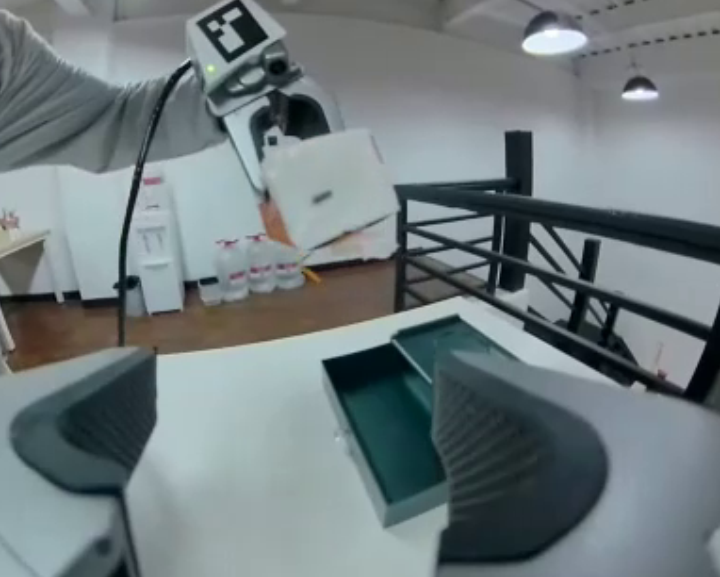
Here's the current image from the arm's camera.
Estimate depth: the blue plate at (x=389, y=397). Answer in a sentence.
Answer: I can't tell, because I don't see any blue plate.
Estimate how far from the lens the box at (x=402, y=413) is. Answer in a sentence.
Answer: The box at (x=402, y=413) appears at a camera distance of 1.3 ft.
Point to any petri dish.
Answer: I can't find the petri dish in this picture.
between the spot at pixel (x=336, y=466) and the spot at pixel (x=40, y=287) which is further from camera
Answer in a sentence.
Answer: Of the spot at pixel (x=336, y=466) and the spot at pixel (x=40, y=287), the one farther from the camera is the spot at pixel (x=40, y=287).
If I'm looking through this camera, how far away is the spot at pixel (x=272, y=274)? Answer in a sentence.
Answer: As far as I can tell, the spot at pixel (x=272, y=274) is 8.1 ft from the camera.
